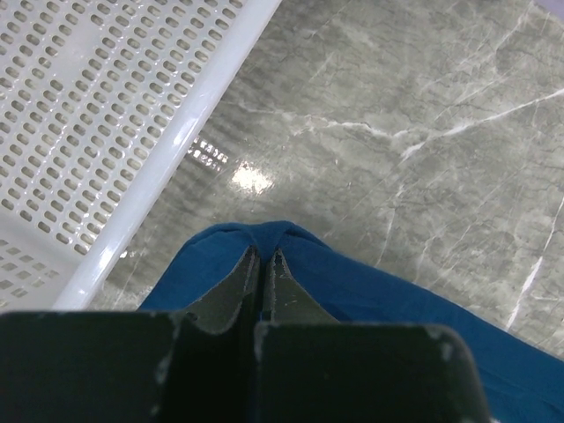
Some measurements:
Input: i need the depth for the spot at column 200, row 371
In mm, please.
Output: about 47 millimetres
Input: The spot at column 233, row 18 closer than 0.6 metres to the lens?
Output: yes
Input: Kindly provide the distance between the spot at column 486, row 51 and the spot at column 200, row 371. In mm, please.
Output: about 320 millimetres
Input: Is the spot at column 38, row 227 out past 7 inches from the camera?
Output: yes
